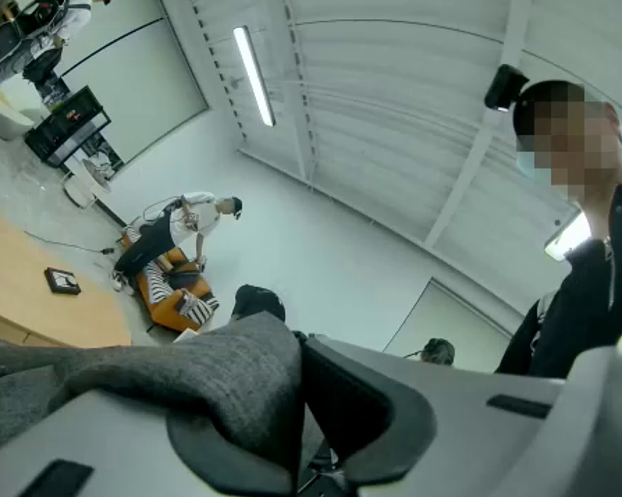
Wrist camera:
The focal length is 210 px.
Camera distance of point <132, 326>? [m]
I'd estimate 1.41 m.

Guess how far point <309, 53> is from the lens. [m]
Estimated at 1.57 m.

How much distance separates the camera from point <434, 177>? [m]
That's 1.77 m.

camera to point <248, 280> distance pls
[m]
I'd estimate 2.39 m.

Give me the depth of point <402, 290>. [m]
About 2.14 m from the camera.

